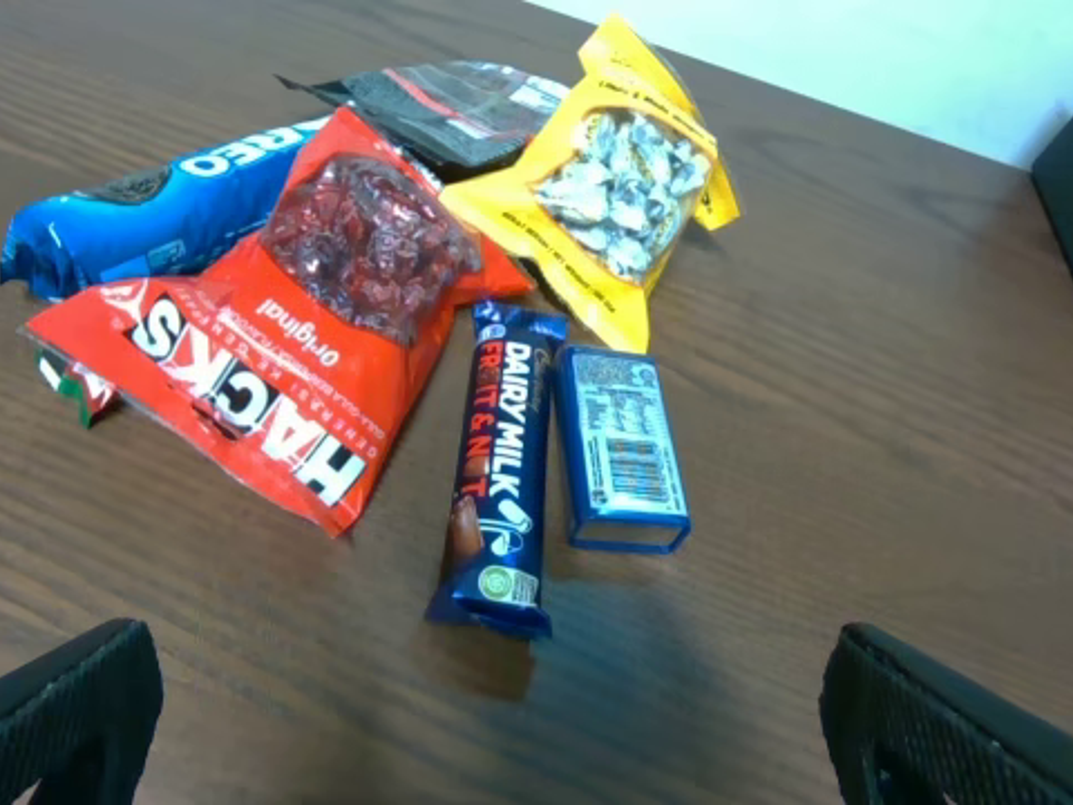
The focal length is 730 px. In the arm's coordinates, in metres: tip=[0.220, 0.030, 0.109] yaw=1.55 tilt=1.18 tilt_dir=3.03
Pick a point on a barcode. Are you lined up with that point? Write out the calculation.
Barcode: pixel (638, 461)
Where the gripper would land if it went straight down: below the picture
Gap right in the picture ≈ 0.076 m
Gap up in the picture ≈ 0.114 m
Picture right, in the arm's axes = (cos(yaw), sin(yaw)) = (cos(1.55), sin(1.55)) = (0.021, 1.000)
Picture up, in the arm's axes = (-sin(yaw), cos(yaw)) = (-1.000, 0.021)
Move = gap right × picture right + gap up × picture up = 0.076 × (0.021, 1.000) + 0.114 × (-1.000, 0.021) = (-0.112, 0.078) m
Goal = tip + move = (0.220, 0.030) + (-0.112, 0.078) = (0.108, 0.108) m
Length of the move = √((-0.112)² + 0.078²) = 0.136 m
Lined up (within 0.02 m)? 0.136 ≥ 0.02, so no
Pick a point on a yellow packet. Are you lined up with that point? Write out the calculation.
Yellow packet: pixel (586, 209)
Where the gripper would land if it went straight down: below the picture
Gap right in the picture ≈ 0.060 m
Gap up in the picture ≈ 0.228 m
Picture right, in the arm's axes = (cos(yaw), sin(yaw)) = (cos(1.55), sin(1.55)) = (0.021, 1.000)
Picture up, in the arm's axes = (-sin(yaw), cos(yaw)) = (-1.000, 0.021)
Move = gap right × picture right + gap up × picture up = 0.060 × (0.021, 1.000) + 0.228 × (-1.000, 0.021) = (-0.227, 0.065) m
Goal = tip + move = (0.220, 0.030) + (-0.227, 0.065) = (-0.007, 0.095) m
Length of the move = √((-0.227)² + 0.065²) = 0.236 m
Lined up (within 0.02 m)? 0.236 ≥ 0.02, so no
